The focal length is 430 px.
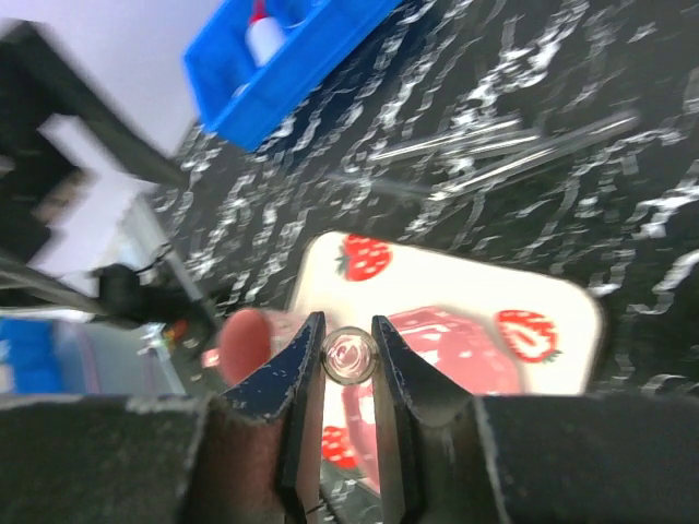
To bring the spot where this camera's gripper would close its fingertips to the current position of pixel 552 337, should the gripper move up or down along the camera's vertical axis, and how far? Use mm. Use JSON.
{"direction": "down", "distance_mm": 45}

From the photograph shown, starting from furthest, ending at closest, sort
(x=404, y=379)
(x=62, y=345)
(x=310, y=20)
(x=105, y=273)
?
(x=62, y=345), (x=105, y=273), (x=310, y=20), (x=404, y=379)

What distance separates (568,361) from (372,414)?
206 mm

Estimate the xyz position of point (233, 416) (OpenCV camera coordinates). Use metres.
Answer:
(-0.012, 0.015, 0.041)

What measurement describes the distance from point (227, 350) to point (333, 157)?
29.1cm

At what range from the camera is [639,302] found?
356mm

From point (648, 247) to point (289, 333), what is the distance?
1.107 feet

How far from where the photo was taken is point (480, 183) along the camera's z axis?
0.46 metres

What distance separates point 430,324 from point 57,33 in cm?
70.4

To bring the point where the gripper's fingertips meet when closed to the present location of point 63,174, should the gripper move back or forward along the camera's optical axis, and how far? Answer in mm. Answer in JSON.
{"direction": "forward", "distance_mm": 131}

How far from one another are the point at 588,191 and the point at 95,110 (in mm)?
398

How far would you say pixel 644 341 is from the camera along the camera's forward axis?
34.8cm

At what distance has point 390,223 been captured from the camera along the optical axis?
20.18 inches

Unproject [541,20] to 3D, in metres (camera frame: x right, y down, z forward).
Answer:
(0.199, -0.262, 0.449)

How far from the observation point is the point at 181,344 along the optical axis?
0.70 meters

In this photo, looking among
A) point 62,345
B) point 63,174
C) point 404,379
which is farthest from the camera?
point 62,345

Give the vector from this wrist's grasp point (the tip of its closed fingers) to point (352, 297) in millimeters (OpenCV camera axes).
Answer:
(0, 18, 372)

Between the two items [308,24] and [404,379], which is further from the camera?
[308,24]

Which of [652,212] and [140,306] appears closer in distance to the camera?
[652,212]

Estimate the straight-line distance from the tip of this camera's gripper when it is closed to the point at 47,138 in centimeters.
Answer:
24.0

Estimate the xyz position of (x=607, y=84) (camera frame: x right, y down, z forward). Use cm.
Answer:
(24.0, -17.2, 40.0)

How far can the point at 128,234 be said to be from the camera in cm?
87.1

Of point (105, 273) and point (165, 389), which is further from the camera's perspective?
point (165, 389)

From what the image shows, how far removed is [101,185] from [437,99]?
680 millimetres

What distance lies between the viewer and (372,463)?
446mm

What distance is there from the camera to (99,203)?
85.4 cm

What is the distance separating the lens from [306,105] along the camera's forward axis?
63.6 centimetres
